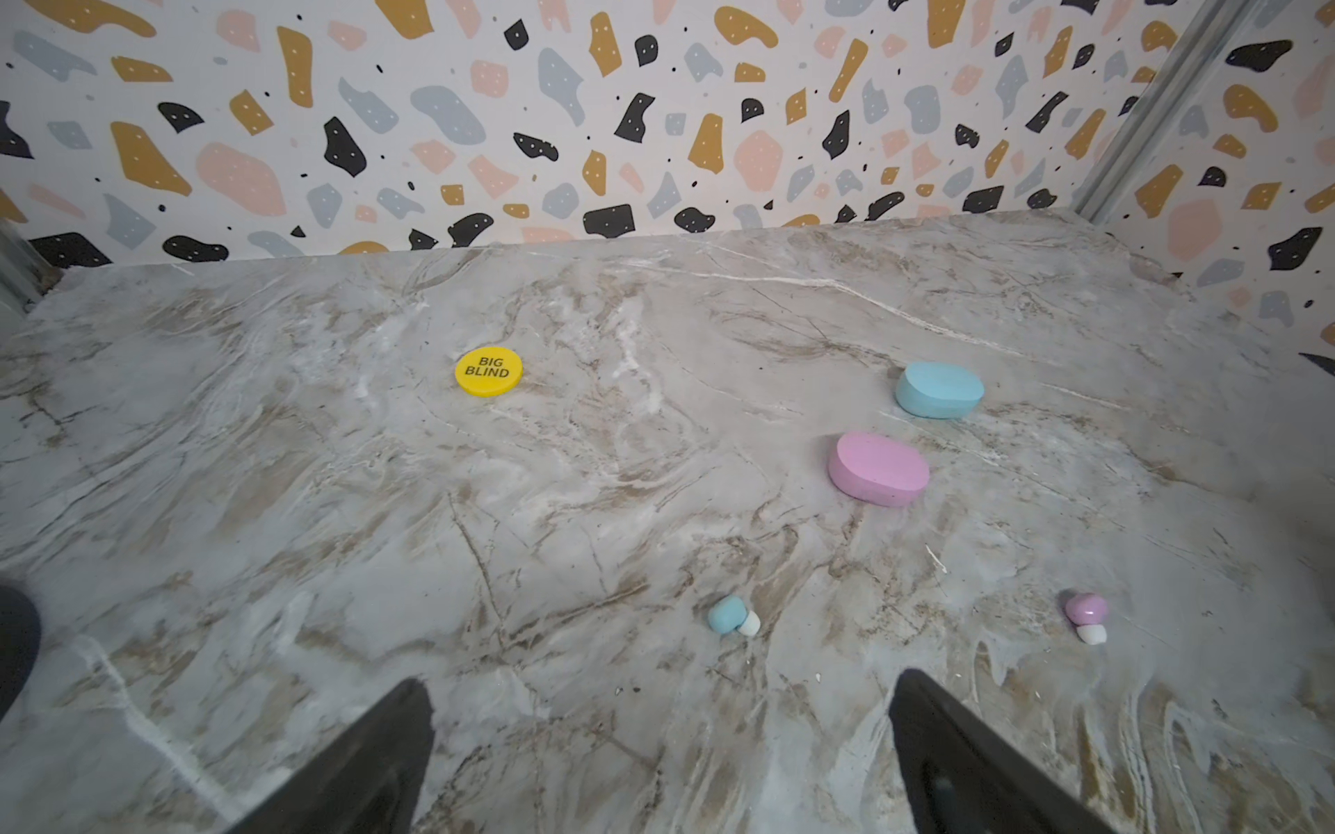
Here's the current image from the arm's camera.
With sorted(objs, key=lambda o: o.x), would the pink case @ (878, 470) appear after or before a detection at the image's centre column? -> After
To set a cup down right next to the blue charging case @ (939, 389), which side of the image should it go on, left or right? -> Right
